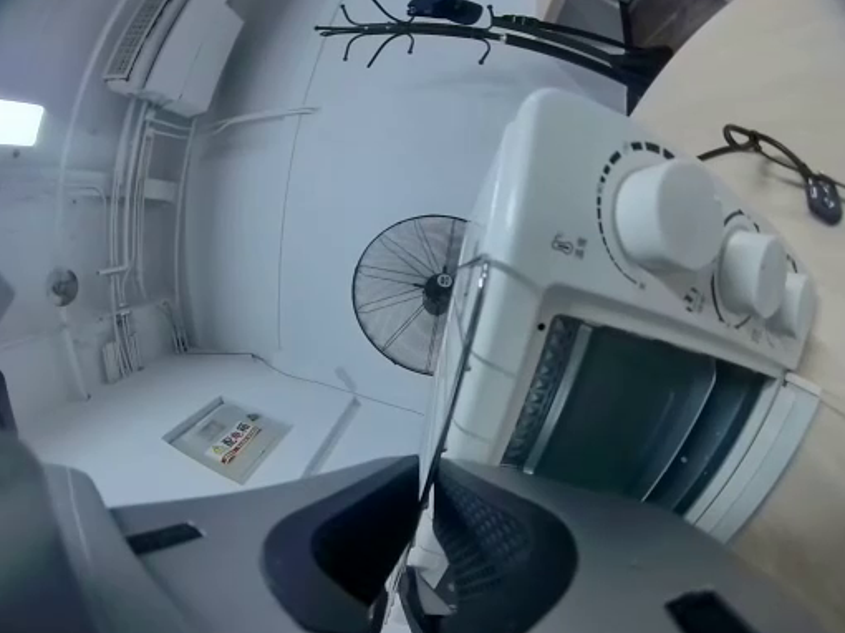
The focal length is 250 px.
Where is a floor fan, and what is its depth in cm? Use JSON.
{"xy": [411, 292], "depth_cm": 109.5}
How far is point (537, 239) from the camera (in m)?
0.073
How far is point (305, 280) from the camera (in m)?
1.499
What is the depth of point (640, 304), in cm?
7.6
